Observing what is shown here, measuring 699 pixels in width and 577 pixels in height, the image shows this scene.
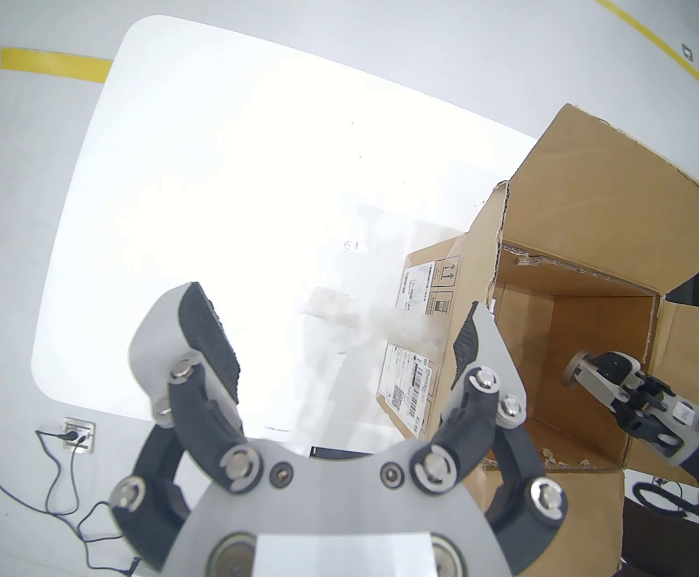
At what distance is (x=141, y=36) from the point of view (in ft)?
1.15

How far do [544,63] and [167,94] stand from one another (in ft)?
2.25

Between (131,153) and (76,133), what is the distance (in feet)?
0.32

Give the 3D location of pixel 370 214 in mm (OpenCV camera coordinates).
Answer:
(49, -120, 408)

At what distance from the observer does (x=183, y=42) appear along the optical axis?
36.1cm

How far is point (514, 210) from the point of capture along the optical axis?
0.24 metres

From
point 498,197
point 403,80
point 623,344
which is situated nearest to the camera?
point 498,197

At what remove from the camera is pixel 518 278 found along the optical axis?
383 millimetres

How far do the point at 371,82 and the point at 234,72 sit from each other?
21.4 cm

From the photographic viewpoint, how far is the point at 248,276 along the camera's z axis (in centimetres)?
38.0

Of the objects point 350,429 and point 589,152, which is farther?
point 350,429

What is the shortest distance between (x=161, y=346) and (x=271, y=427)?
360mm

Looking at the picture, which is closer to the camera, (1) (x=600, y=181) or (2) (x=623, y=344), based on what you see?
(1) (x=600, y=181)

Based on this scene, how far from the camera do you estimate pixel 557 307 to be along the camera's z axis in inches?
17.50

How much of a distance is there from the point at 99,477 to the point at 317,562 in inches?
20.35

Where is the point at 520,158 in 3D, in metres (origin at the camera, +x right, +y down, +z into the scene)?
(0.324, -0.237, 0.447)

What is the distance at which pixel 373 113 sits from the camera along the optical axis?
16.04 inches

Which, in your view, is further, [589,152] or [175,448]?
[589,152]

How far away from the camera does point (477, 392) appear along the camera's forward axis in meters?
0.08

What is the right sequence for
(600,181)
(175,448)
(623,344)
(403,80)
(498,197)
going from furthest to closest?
(403,80), (623,344), (600,181), (498,197), (175,448)

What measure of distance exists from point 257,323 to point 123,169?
0.29 meters

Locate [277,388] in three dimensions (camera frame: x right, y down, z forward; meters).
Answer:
(-0.092, 0.146, 0.388)

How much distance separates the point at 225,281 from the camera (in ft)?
1.23
